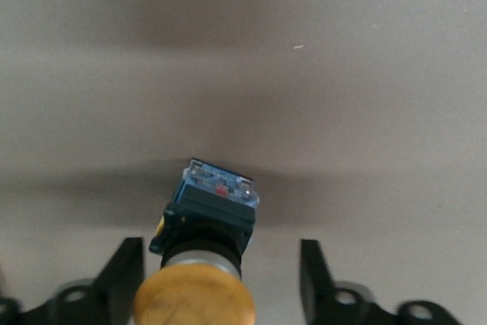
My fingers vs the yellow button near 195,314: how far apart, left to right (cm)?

About 0.6 cm left, I think.

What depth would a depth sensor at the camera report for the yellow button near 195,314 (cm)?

Looks like 11.9 cm.

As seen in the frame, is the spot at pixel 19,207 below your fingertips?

No.

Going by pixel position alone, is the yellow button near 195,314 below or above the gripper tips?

The yellow button near 195,314 appears below the gripper tips in the image.

